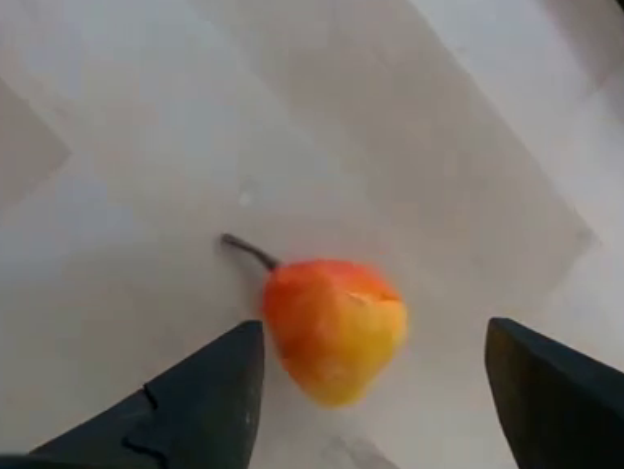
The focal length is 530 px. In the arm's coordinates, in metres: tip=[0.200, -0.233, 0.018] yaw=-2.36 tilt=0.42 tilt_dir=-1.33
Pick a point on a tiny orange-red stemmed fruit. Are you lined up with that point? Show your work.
Tiny orange-red stemmed fruit: at (333, 331)
Spot straight below the gripper: (381, 344)
Offset right in the picture ≈ -0.011 m
Offset up in the picture ≈ 0.003 m
Picture right, in the arm's axes = (cos(yaw), sin(yaw)) = (cos(-2.36), sin(-2.36)) = (-0.710, -0.704)
Picture up, in the arm's axes = (-sin(yaw), cos(yaw)) = (0.704, -0.710)
Move = offset right × picture right + offset up × picture up = -0.011 × (-0.710, -0.704) + 0.003 × (0.704, -0.710) = (0.010, 0.006) m
New position = tip + move = (0.200, -0.233) + (0.010, 0.006) = (0.210, -0.227) m
Distance to move = √(0.010² + 0.006²) = 0.012 m
Lined up (within 0.02 m)? 0.012 < 0.02, so yes
